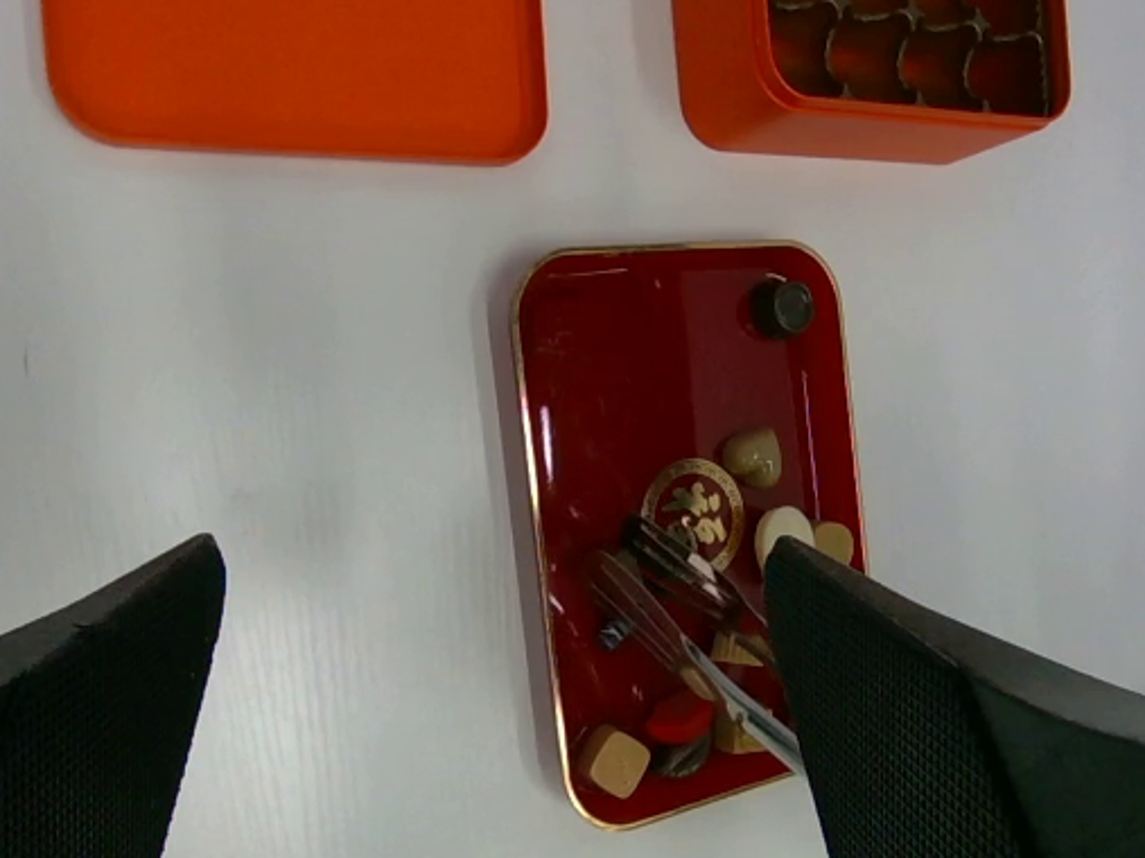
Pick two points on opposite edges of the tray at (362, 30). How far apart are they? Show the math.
Physical size ≈ 18.7 cm
Edge pixels: (46, 33), (540, 33)
Size in pixels = 540 - 46 = 494 px
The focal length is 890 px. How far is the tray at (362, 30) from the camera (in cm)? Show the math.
Depth = focal length × physical size / size in pixels = 890 × 18.7 / 494 = 33.7 cm
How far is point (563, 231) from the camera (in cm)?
37.7
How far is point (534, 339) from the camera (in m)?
0.367
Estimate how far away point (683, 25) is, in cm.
39.4
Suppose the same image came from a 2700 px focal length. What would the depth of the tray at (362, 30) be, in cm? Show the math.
Depth = focal length × physical size / size in pixels = 2700 × 18.7 / 494 = 102.2 cm
